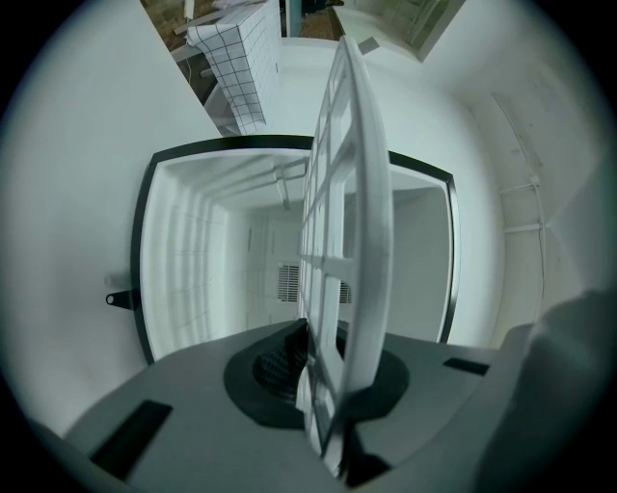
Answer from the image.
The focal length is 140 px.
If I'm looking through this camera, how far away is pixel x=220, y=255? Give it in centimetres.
32.0 cm.

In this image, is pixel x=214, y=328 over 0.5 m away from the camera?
no

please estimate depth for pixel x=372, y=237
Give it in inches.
Approximately 1.6 in.

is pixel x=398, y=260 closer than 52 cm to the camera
yes

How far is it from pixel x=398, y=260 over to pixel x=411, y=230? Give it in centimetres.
The distance is about 6.2 cm.

